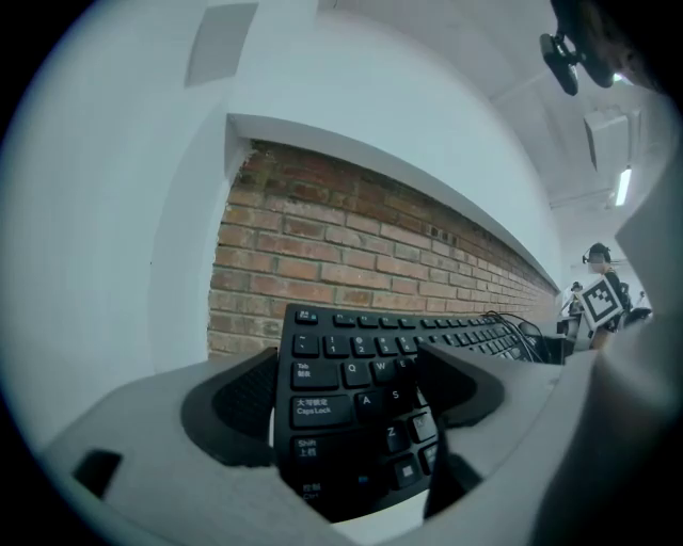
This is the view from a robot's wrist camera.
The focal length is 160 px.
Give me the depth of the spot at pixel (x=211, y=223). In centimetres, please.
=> 33.6cm
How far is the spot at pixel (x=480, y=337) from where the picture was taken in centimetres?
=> 11.6cm
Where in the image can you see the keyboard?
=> (x=362, y=378)
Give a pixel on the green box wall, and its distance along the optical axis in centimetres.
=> can't see any green box wall
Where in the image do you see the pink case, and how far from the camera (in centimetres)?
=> can't see any pink case
